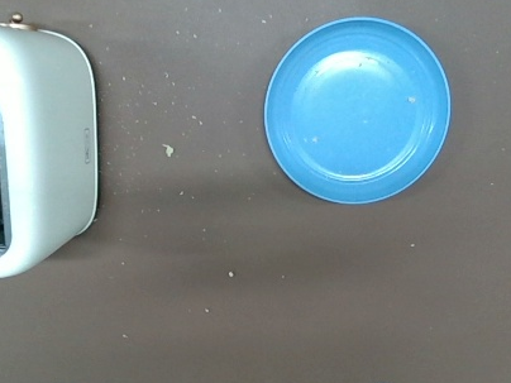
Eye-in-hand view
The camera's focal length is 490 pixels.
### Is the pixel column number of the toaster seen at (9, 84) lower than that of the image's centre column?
yes

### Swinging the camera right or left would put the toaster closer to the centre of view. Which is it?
left

